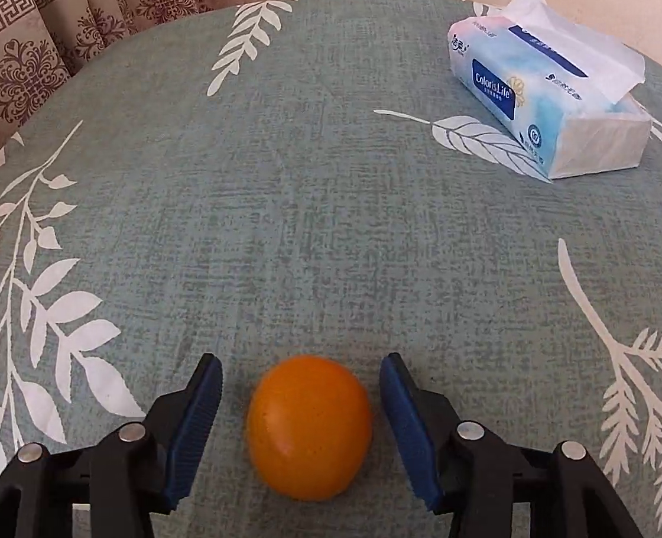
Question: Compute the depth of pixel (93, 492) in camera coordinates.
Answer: about 49 millimeters

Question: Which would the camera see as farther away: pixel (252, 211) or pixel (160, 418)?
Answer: pixel (252, 211)

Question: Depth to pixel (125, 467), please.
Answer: about 59 millimeters

